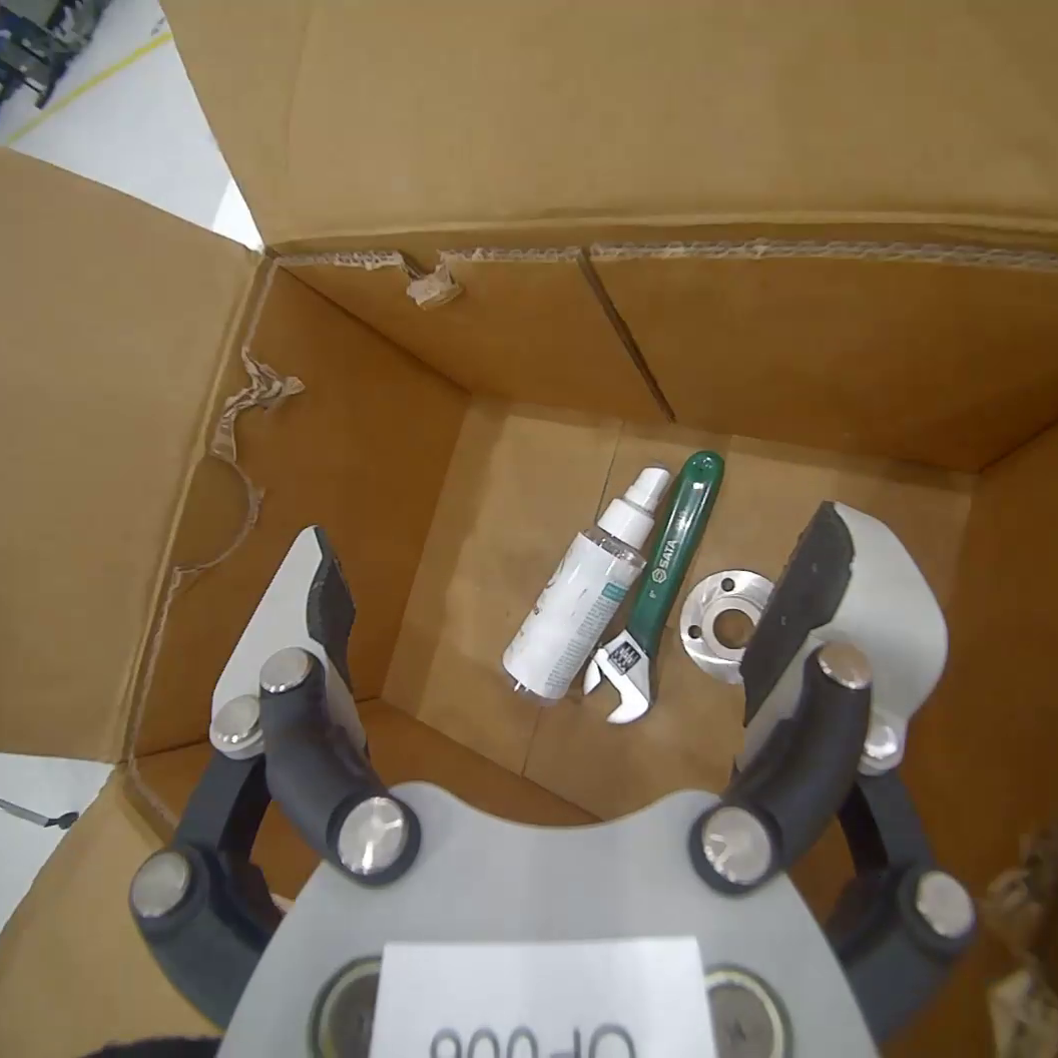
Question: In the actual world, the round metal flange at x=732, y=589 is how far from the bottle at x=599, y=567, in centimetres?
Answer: 6.8 cm.

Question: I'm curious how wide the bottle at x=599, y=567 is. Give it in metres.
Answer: 0.037 m.

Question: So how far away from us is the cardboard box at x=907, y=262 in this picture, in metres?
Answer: 0.110 m.

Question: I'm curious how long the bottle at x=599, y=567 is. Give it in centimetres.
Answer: 13.7 cm.

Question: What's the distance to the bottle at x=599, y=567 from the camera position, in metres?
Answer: 0.246 m.

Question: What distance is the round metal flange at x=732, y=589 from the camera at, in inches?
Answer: 9.5 in.

